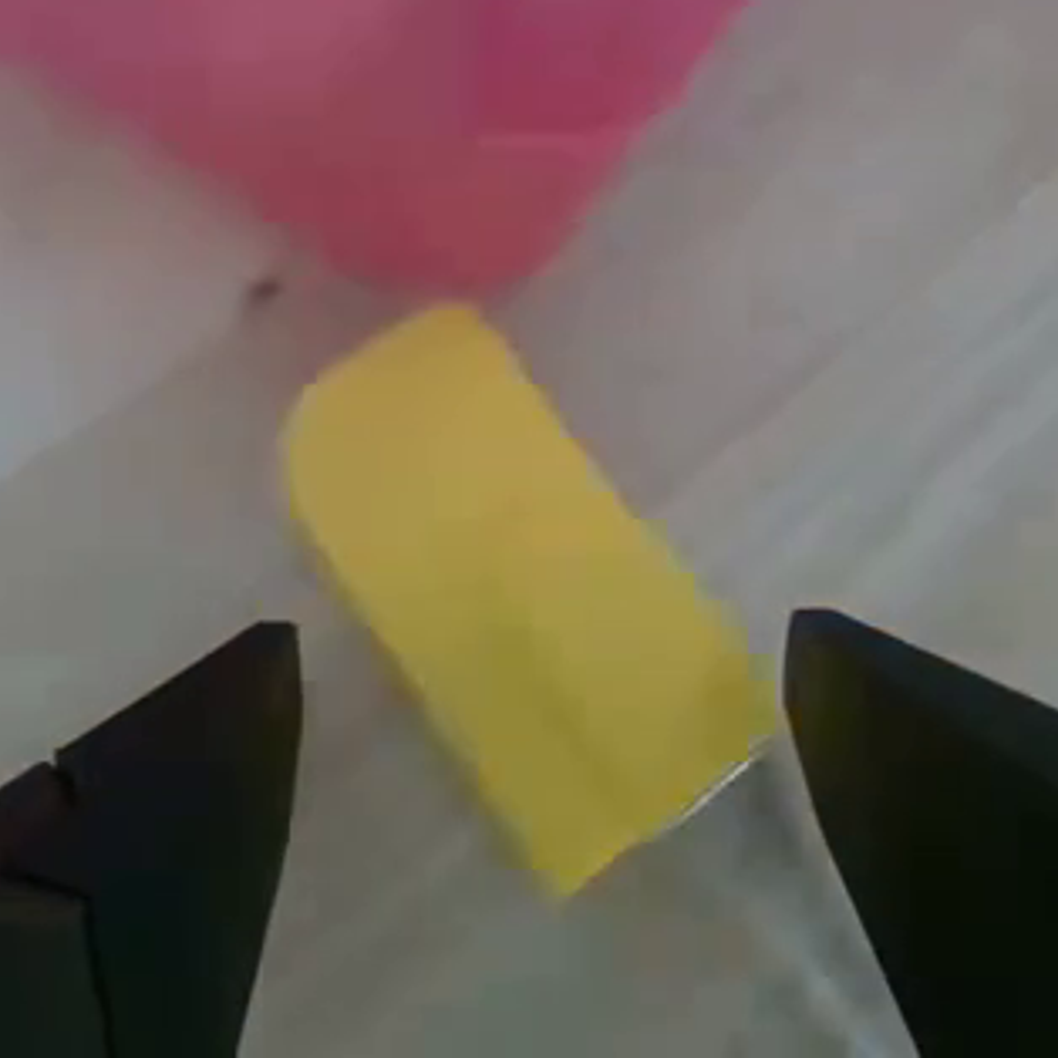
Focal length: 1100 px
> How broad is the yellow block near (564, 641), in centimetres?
3.1 cm.
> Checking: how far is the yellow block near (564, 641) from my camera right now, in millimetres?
116 mm.
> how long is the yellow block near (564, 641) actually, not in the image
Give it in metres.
0.062 m.
